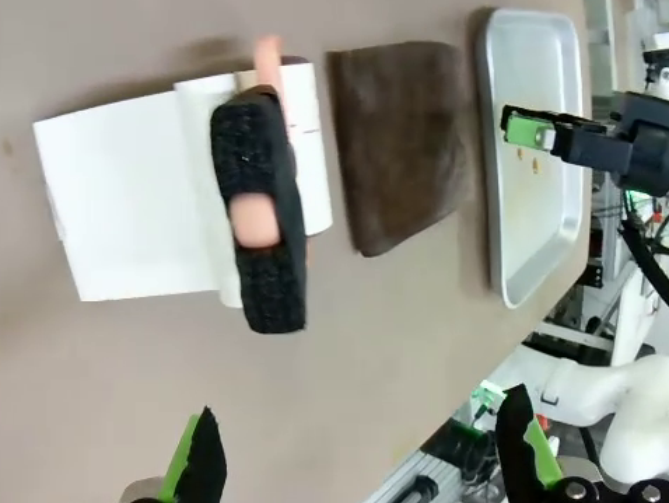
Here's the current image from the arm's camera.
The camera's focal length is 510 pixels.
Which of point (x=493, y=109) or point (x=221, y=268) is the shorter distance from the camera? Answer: Point (x=221, y=268) is nearer.
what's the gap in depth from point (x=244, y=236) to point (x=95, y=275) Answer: That's about 8.8 centimeters.
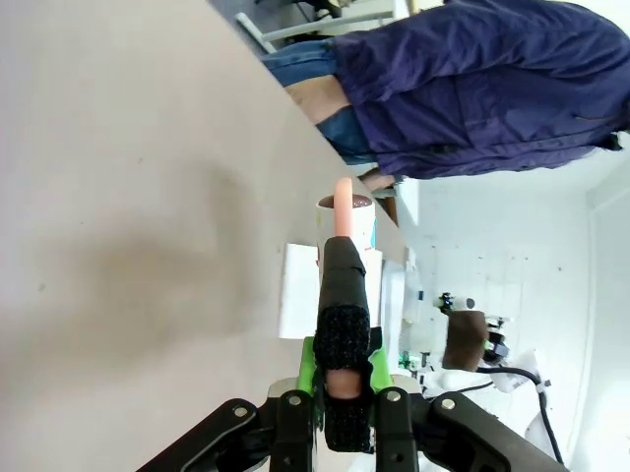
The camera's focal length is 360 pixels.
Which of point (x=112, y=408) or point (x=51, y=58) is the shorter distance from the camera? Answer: Point (x=51, y=58) is nearer.
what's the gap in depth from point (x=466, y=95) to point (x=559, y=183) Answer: That's about 244.6 centimeters.
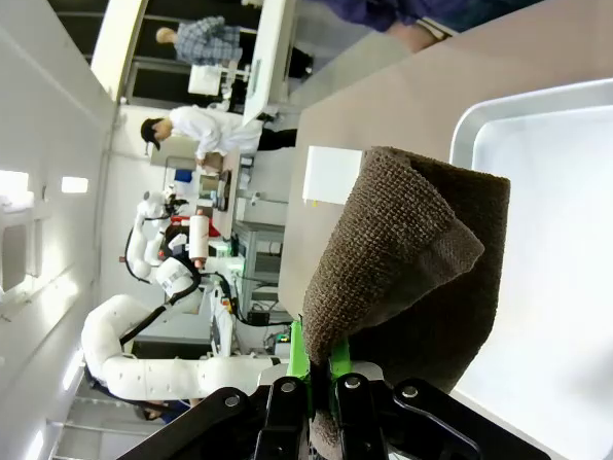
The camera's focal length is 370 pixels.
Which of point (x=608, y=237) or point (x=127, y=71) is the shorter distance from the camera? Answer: Point (x=608, y=237) is nearer.
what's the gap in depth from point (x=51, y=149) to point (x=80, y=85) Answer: That's about 48.9 centimeters.
